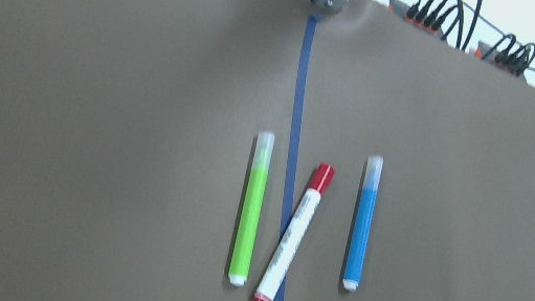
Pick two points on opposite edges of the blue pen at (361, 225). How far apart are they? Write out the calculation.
Actual size ≈ 13.8 cm
Edges: (349, 289), (376, 156)
Size in the image = √((376 − 349)² + (289 − 156)²) = 136 px
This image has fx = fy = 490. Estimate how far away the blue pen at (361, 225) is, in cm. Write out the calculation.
Distance = focal length × actual size ÷ size in the image = 490 × 13.8 ÷ 136 = 49.7 cm
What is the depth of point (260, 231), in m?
0.426
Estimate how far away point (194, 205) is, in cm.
40.2
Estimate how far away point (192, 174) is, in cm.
40.6
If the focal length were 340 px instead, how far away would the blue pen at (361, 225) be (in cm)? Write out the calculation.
Distance = focal length × actual size ÷ size in the image = 340 × 13.8 ÷ 136 = 34.5 cm
